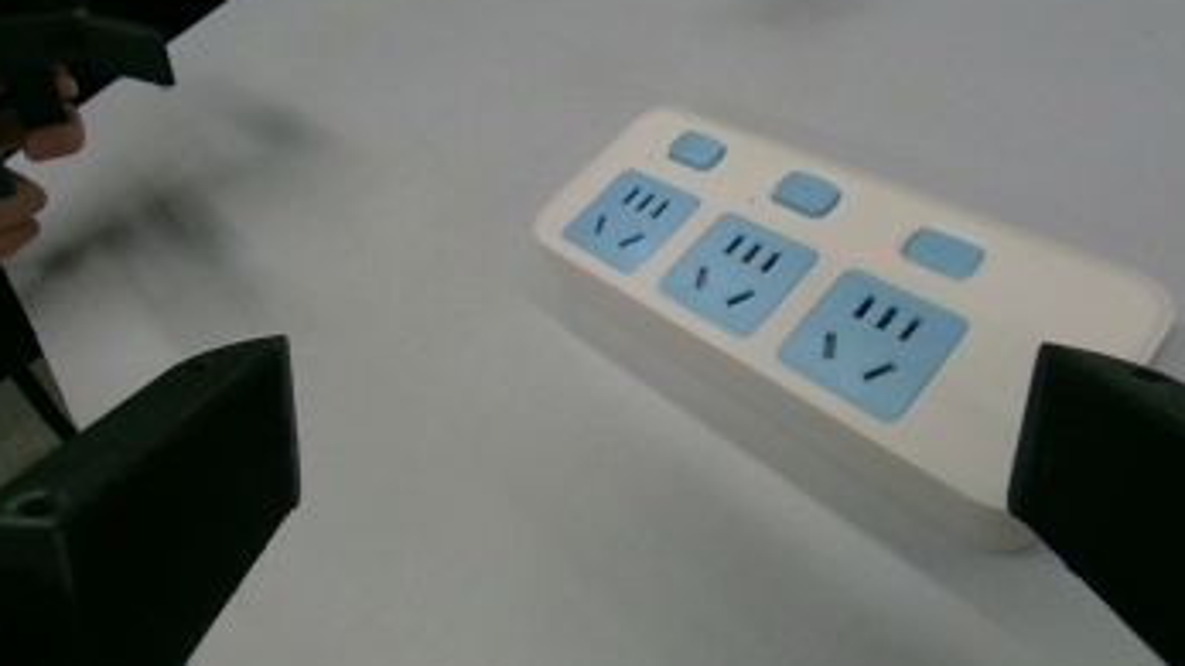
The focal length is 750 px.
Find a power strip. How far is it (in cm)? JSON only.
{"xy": [862, 305], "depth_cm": 18.9}
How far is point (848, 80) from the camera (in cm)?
27.9
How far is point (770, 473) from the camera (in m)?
0.201
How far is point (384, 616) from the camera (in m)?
0.215
